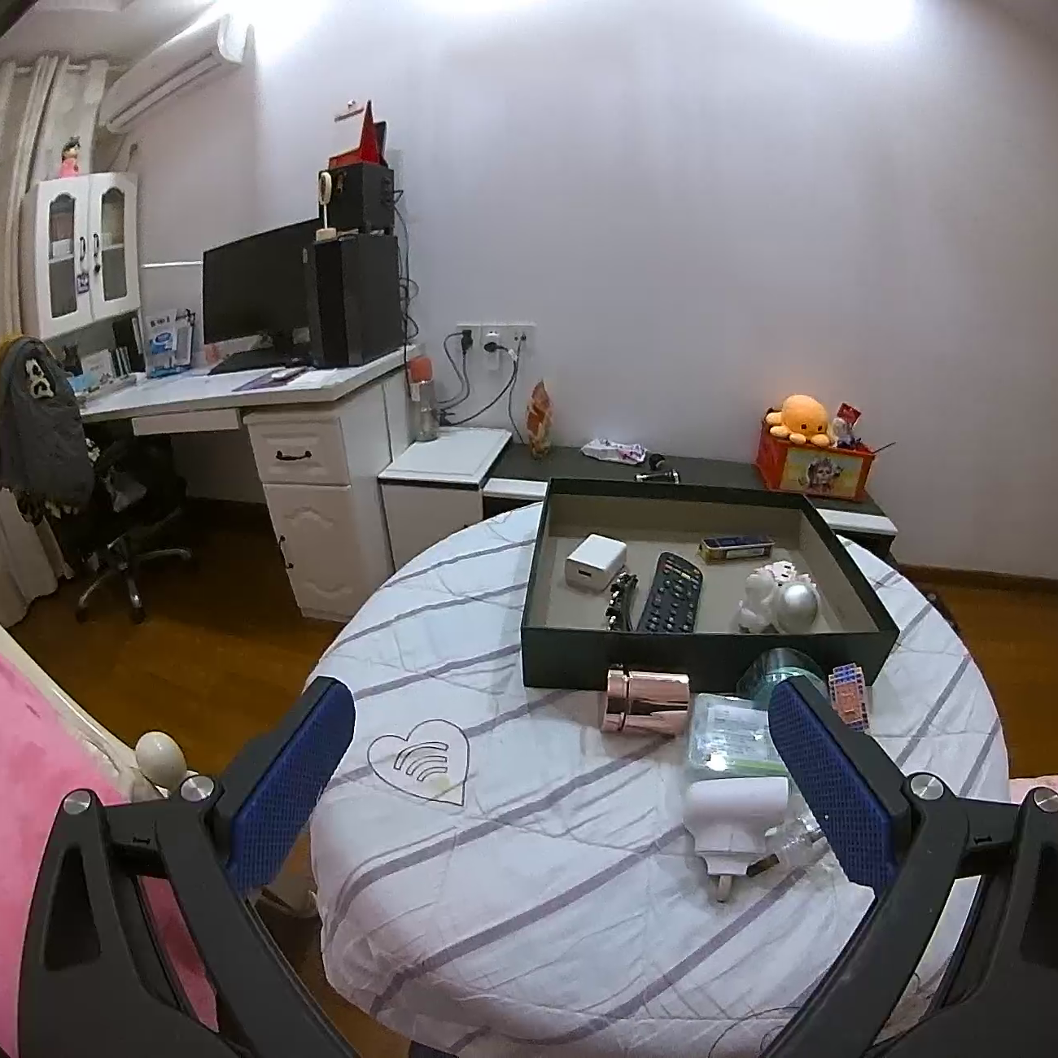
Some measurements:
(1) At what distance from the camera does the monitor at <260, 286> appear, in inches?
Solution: 50.8 inches.
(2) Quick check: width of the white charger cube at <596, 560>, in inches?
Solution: 2.0 inches.
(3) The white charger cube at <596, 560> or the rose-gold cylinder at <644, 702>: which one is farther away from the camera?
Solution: The white charger cube.
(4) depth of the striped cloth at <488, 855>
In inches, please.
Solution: 9.0 inches.
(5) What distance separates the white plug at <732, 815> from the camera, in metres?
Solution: 0.211 metres.
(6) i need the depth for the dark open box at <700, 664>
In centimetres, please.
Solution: 32.2 centimetres.
